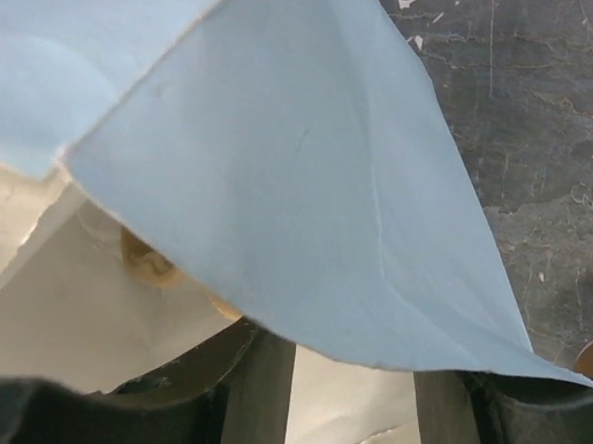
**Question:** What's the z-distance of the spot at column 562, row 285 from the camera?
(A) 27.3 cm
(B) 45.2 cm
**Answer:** A

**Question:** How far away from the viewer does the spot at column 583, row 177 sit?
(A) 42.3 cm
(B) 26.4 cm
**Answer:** B

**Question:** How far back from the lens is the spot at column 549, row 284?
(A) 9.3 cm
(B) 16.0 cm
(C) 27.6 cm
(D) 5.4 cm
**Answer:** C

